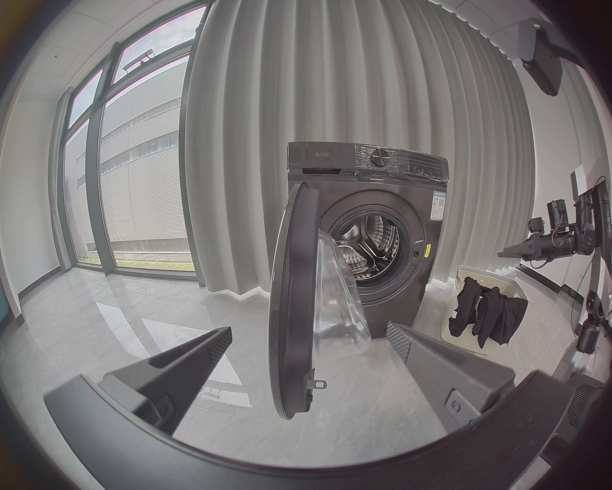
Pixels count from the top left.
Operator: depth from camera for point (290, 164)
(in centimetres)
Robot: ~48.1 centimetres.
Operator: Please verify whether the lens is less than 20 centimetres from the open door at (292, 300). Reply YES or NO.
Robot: YES.
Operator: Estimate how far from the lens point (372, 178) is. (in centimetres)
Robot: ~48.8 centimetres.
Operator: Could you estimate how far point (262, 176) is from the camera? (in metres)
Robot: ~0.841 metres.
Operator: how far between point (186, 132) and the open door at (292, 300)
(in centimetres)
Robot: ~113.0 centimetres.
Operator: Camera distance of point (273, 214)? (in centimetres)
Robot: ~93.9 centimetres.
